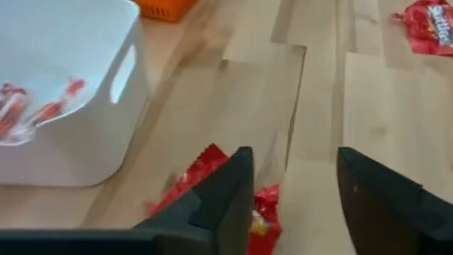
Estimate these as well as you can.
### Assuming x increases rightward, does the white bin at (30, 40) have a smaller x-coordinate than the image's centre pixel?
yes

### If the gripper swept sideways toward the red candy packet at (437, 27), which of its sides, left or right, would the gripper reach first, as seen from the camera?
left

